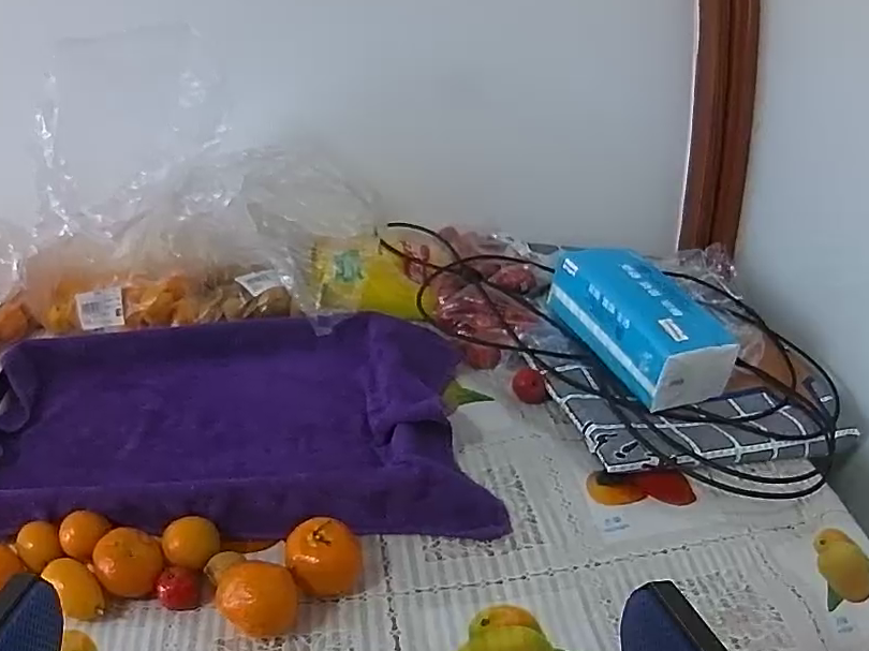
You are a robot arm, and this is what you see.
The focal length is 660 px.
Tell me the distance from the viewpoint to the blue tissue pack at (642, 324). Measured from the camera, the blue tissue pack at (642, 324) is 44.9 cm away.
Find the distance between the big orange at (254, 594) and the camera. The big orange at (254, 594) has a depth from the camera of 31.8 cm.
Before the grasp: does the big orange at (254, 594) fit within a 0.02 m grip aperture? no
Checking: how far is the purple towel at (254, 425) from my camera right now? In this image, the depth of the purple towel at (254, 425) is roughly 48.3 cm.
